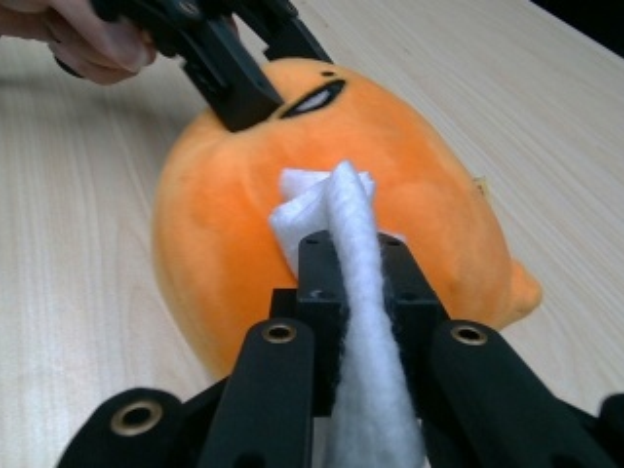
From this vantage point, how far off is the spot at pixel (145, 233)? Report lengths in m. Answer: 0.213 m
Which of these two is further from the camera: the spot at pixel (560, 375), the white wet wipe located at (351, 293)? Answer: The spot at pixel (560, 375)
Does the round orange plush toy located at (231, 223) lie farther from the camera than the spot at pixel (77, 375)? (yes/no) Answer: No
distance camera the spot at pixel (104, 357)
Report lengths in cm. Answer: 17.0 cm
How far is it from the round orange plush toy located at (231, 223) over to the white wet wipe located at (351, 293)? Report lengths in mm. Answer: 44 mm
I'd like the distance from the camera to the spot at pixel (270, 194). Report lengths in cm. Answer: 12.1 cm
